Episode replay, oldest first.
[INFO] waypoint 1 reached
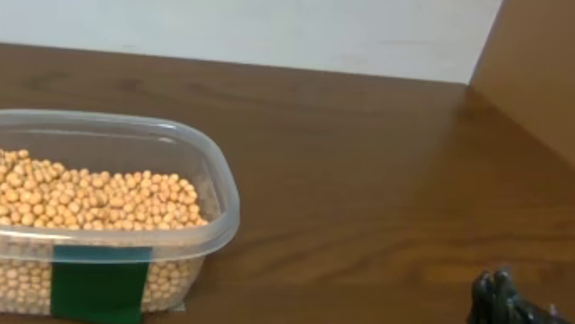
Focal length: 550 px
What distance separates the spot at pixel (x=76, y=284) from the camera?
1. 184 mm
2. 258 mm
2
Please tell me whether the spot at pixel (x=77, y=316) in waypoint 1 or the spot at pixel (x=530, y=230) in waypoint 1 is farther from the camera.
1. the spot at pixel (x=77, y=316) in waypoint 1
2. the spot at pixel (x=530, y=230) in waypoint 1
2
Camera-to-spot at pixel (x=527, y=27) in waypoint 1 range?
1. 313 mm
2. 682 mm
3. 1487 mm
2
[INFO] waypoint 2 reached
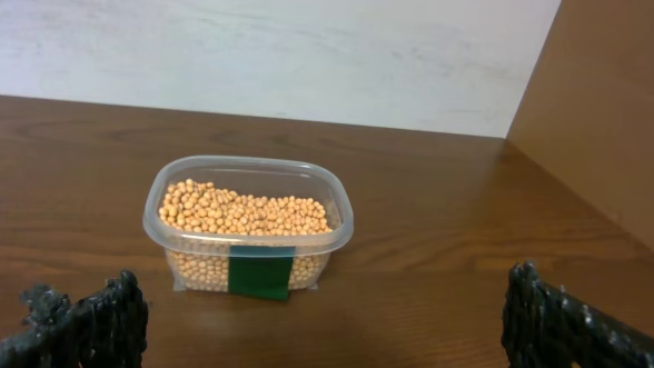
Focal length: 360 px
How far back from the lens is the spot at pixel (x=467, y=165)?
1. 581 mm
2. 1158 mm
1
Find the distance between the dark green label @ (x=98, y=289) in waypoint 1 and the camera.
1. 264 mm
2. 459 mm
1
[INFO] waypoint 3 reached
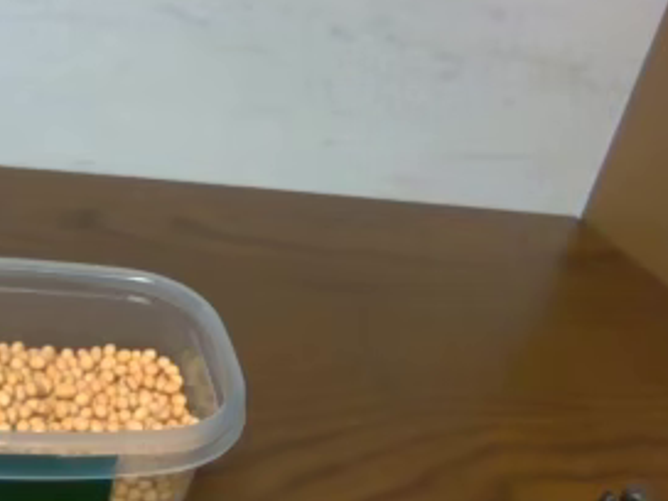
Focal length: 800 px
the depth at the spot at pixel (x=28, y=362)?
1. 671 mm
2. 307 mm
2
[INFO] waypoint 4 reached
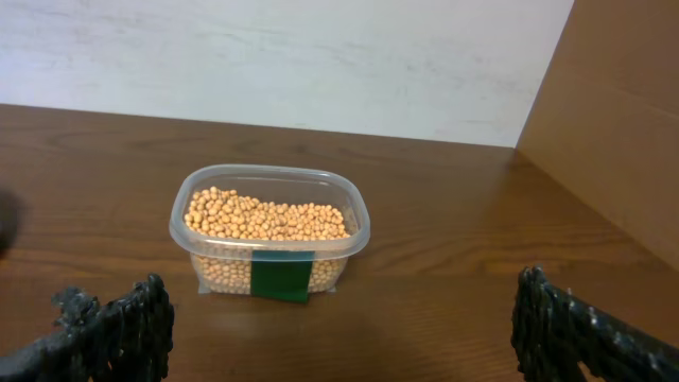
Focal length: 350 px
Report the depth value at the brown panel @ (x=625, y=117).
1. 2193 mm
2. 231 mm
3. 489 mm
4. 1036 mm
3
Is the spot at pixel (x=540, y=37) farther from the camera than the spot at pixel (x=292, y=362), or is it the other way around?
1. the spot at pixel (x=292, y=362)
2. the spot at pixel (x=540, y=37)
2
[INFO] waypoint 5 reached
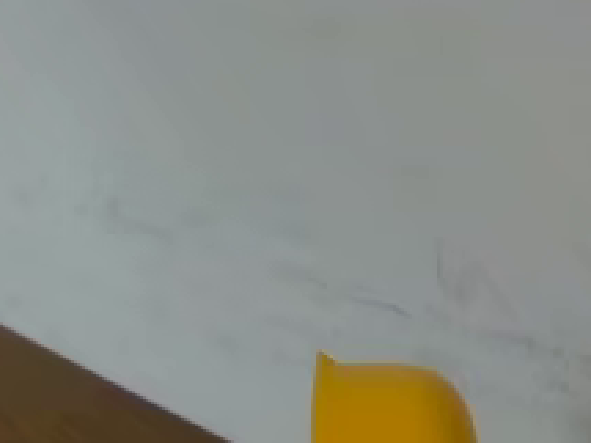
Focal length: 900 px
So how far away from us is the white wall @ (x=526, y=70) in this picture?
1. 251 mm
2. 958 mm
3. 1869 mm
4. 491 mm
1
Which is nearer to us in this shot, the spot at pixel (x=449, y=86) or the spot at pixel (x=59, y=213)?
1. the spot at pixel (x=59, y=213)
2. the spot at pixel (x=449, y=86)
2
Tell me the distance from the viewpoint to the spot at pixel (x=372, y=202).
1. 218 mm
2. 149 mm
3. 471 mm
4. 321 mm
4
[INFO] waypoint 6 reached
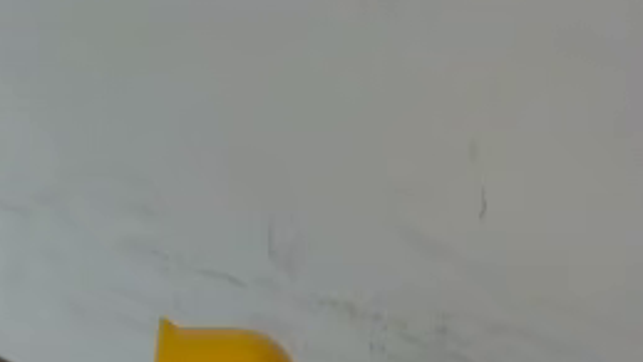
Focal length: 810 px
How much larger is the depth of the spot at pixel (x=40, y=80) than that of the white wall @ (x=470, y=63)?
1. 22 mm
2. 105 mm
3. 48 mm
2
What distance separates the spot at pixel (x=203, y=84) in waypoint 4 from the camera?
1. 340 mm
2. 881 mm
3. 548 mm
3
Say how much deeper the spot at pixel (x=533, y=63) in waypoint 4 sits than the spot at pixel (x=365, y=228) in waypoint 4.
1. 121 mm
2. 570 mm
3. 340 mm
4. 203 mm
3
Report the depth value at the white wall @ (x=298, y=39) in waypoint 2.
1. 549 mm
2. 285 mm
1
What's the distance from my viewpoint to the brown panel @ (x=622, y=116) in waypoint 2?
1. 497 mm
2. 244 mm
1
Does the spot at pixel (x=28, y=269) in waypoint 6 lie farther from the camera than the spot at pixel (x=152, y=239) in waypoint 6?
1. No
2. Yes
2
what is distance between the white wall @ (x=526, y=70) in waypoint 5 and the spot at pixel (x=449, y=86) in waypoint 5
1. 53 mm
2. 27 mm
2
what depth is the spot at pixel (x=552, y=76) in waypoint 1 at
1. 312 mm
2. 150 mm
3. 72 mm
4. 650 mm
4
